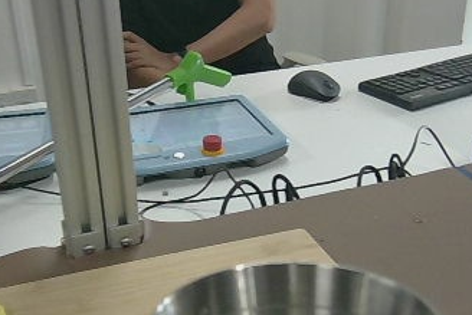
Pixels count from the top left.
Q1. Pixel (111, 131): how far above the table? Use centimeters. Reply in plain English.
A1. Its height is 11.5 centimeters.

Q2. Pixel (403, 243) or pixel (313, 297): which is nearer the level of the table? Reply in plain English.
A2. Pixel (403, 243) is lower.

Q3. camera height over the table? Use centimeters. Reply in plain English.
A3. The camera is at 32.7 centimeters.

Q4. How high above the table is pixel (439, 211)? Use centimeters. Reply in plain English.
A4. Its height is 0.0 centimeters.

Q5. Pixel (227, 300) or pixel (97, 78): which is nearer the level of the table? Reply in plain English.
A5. Pixel (97, 78) is lower.

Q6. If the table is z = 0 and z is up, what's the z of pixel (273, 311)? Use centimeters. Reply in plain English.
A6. Its height is 23.3 centimeters.

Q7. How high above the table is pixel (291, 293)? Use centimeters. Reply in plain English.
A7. Its height is 23.6 centimeters.

